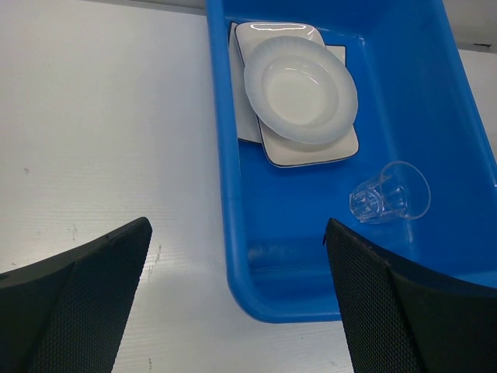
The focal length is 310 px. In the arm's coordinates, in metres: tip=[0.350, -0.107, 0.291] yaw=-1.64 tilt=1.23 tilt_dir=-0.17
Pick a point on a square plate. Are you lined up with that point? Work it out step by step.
Square plate: pixel (283, 151)
Going straight down, the gripper lands at: (187, 268)
Error right in the picture ≈ 0.117 m
Error up in the picture ≈ 0.157 m
Picture right, in the arm's axes = (cos(yaw), sin(yaw)) = (cos(-1.64), sin(-1.64)) = (-0.069, -0.998)
Picture up, in the arm's axes = (-sin(yaw), cos(yaw)) = (0.998, -0.069)
Move = error right * picture right + error up * picture up = 0.117 * (-0.069, -0.998) + 0.157 * (0.998, -0.069) = (0.149, -0.128) m
New position = tip + move = (0.350, -0.107) + (0.149, -0.128) = (0.499, -0.235) m
Length of the move = sqrt(0.149^2 + (-0.128)^2) = 0.196 m
Lined up (within 0.02 m)? 0.196 >= 0.02, so no
